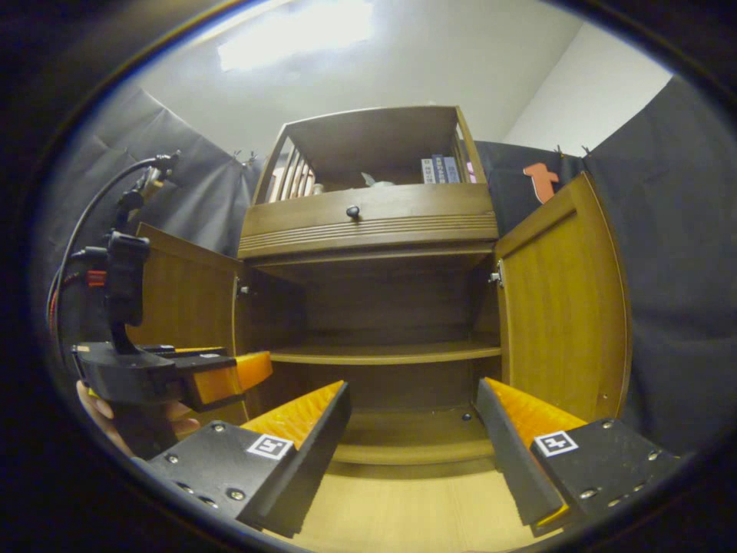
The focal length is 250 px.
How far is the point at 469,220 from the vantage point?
1.372 feet

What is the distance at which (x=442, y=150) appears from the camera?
783mm

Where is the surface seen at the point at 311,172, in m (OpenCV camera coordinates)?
(-0.254, -0.485, 0.922)

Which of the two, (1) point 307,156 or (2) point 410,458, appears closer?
(2) point 410,458

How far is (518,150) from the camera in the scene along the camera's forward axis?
884mm

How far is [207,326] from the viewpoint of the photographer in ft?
1.191

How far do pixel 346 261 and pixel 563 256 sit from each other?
370 mm

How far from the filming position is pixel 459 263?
0.538 metres

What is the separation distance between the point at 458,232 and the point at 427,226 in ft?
0.188

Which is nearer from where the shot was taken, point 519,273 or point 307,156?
point 519,273

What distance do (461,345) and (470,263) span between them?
0.734 ft

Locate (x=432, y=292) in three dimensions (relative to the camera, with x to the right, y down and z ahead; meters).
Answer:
(0.207, 0.058, 0.771)

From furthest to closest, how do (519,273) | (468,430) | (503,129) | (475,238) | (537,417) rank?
(503,129)
(468,430)
(475,238)
(519,273)
(537,417)

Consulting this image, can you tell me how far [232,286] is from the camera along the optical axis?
0.445 metres

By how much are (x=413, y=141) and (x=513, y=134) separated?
5.915 feet

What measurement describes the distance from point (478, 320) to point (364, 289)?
381 millimetres

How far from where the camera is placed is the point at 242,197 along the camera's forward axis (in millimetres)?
985

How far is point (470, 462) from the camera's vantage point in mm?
407

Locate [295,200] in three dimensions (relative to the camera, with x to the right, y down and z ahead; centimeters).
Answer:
(-16.2, -18.3, 49.3)

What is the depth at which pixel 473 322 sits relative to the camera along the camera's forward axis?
0.654 m

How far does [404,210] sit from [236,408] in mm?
556

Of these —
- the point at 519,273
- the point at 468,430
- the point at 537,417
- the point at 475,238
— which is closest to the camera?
the point at 537,417

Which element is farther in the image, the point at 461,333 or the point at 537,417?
the point at 461,333
